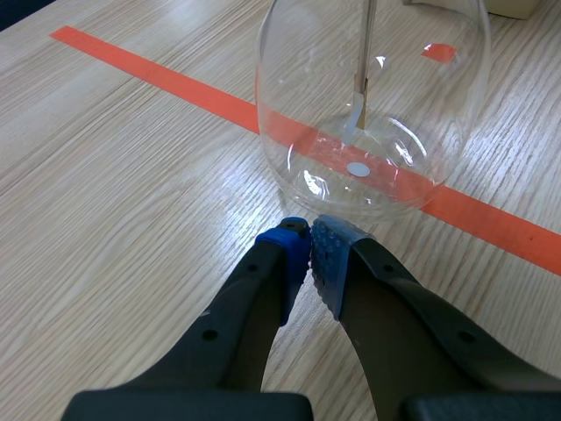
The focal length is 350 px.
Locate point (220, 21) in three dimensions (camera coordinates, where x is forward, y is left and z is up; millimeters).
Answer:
(290, 53, 166)

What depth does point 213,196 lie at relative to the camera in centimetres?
18.9

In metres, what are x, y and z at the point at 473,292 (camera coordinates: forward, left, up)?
(0.142, -0.079, -0.031)

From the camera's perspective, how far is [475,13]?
0.248 metres

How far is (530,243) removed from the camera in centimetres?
15.0

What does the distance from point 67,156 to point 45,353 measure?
12.7 centimetres

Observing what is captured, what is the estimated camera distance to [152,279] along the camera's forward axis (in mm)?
166

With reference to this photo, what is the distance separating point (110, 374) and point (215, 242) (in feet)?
0.236

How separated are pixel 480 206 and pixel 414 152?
0.145ft

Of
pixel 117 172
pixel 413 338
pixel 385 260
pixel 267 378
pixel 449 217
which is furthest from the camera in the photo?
pixel 117 172

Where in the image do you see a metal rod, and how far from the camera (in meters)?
(365, 52), 0.131 meters

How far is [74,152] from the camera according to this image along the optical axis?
224mm

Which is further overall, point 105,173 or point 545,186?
point 105,173

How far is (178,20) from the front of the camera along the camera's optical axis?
30.1 centimetres

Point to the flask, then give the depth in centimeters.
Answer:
(372,105), 21.0 centimeters

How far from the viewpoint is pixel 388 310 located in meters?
0.084

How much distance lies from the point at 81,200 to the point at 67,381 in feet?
0.331

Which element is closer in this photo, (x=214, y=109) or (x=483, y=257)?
(x=483, y=257)

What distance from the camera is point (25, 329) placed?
16.1 cm
